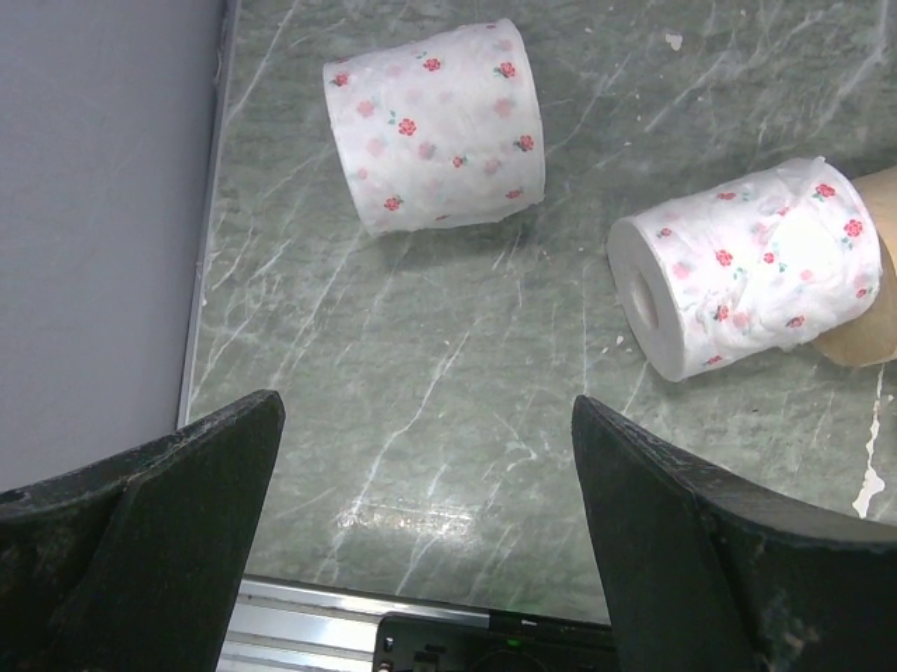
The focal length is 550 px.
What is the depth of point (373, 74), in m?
0.305
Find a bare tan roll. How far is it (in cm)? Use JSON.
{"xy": [864, 342], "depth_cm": 33.2}
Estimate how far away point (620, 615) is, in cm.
10.9
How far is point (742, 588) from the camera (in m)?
0.066
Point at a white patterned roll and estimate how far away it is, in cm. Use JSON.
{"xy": [435, 118], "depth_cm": 30.0}
